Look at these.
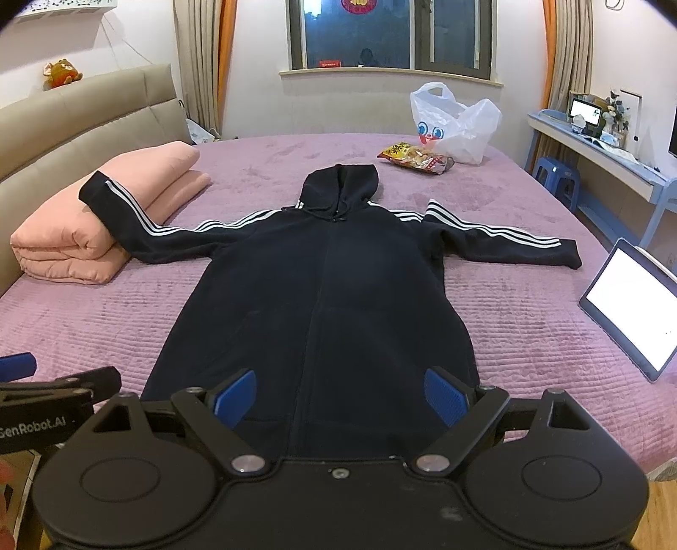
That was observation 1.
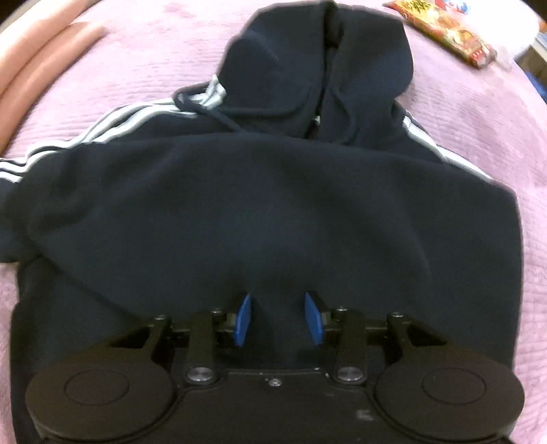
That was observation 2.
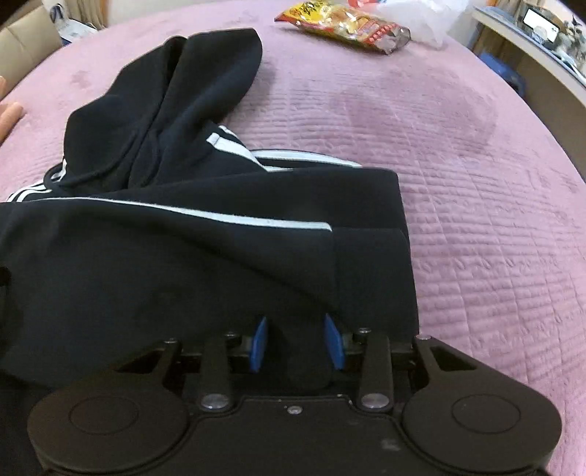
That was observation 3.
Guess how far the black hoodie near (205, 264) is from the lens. about 0.140 metres
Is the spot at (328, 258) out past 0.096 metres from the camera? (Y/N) Y
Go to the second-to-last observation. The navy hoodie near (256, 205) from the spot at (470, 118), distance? about 0.339 metres
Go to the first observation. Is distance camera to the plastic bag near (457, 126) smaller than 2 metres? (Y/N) Y
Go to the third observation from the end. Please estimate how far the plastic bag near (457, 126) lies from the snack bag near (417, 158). about 0.406 metres
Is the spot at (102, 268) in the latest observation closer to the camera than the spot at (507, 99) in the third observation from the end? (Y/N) Y
